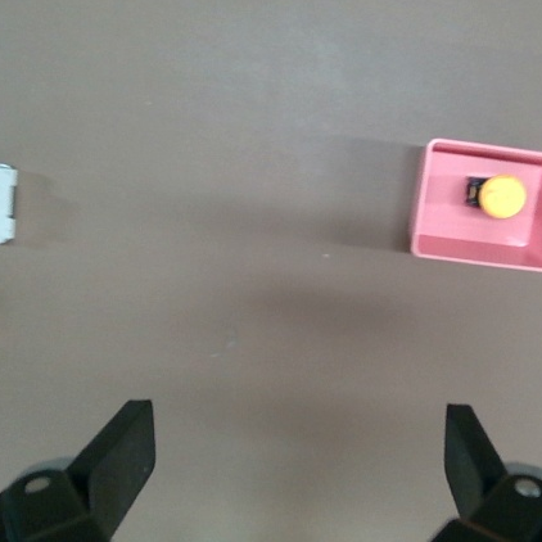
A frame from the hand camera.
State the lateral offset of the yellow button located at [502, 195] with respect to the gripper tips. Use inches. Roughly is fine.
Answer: 6 inches right
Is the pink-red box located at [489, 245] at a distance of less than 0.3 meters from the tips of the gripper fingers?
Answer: no
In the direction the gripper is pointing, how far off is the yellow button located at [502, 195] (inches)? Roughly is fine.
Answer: 12 inches
